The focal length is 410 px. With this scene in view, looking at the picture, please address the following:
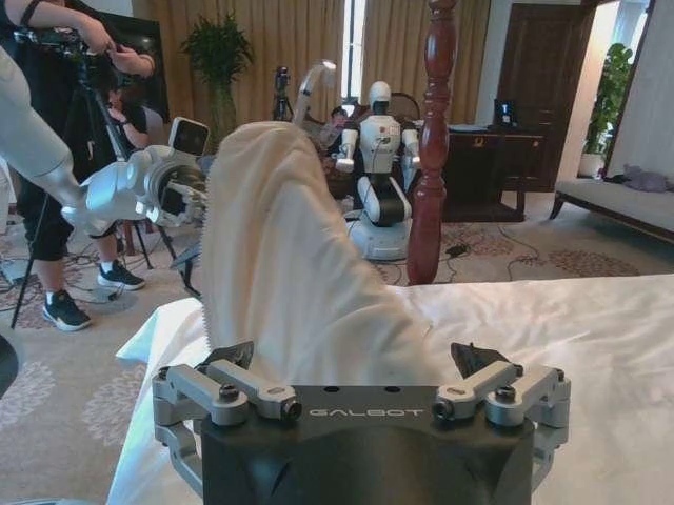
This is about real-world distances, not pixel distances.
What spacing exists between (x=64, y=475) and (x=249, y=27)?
449.2cm

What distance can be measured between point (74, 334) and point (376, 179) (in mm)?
2009

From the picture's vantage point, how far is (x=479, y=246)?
10.341 feet

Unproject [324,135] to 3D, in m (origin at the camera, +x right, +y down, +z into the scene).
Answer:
(-0.082, -1.278, 4.393)

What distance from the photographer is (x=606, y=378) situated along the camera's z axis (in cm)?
72.3

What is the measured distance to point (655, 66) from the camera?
3603 millimetres

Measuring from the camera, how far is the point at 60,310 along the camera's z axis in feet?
6.358

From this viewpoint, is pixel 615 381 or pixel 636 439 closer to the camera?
pixel 636 439

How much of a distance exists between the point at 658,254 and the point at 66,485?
12.613ft

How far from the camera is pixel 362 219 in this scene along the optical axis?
2.820m

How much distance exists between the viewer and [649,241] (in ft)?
11.149

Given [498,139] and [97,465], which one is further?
[498,139]

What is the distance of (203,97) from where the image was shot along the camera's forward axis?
4.524 m

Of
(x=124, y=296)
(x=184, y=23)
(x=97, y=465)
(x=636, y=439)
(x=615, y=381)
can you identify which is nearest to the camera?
(x=636, y=439)

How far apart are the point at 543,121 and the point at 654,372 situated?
185.74 inches

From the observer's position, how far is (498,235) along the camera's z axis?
3.435 metres

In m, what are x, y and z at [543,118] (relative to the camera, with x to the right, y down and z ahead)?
(2.428, -1.573, 4.706)

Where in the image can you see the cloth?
(285, 274)
